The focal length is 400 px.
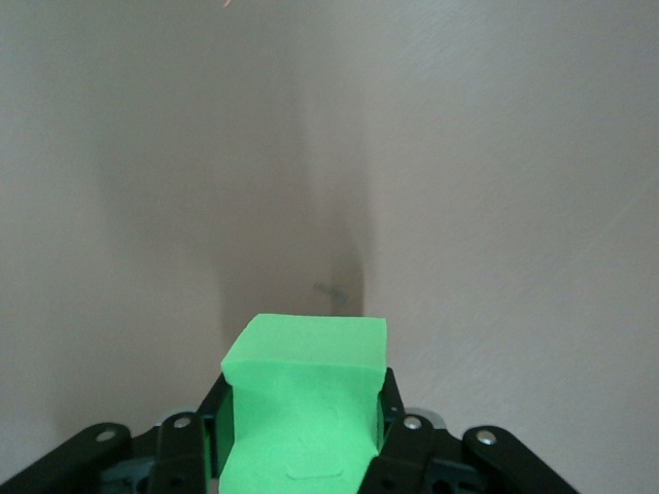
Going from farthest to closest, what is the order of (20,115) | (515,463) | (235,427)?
(20,115), (235,427), (515,463)

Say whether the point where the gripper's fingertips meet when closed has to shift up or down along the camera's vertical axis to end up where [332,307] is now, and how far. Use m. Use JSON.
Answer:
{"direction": "up", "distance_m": 0.031}

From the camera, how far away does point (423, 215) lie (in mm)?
213

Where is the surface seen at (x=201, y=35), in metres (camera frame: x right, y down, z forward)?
(-0.070, -0.114, 0.210)

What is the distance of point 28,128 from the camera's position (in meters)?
0.221

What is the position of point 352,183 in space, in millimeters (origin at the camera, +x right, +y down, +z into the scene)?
(11, -36, 214)

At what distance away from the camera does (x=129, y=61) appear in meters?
0.213

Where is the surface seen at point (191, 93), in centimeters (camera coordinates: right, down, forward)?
(-7.6, -8.5, 21.3)

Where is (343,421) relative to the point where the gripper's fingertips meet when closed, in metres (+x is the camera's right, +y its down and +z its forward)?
(0.014, -0.004, -0.028)

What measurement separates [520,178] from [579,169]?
30mm

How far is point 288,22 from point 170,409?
0.743ft

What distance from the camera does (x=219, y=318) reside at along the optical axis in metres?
0.226

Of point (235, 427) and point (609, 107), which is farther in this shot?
point (609, 107)

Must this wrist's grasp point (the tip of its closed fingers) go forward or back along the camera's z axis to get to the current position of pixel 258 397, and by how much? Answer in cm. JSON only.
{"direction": "back", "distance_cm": 2.7}

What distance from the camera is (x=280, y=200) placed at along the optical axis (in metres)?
0.217

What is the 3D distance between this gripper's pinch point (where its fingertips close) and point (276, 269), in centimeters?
8.0

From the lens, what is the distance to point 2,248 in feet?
0.752

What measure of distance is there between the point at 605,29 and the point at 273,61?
0.168 metres

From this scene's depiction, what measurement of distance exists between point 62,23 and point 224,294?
0.560 feet

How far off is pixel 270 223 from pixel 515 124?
13.9 centimetres

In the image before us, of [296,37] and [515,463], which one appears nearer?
[515,463]

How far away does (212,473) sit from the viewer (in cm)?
12.5

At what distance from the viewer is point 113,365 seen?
23.3 cm

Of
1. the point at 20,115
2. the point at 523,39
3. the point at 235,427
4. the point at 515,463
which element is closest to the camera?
the point at 515,463

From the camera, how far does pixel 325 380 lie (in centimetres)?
13.5

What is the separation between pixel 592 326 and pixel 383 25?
0.639 feet

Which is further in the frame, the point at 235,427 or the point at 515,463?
the point at 235,427
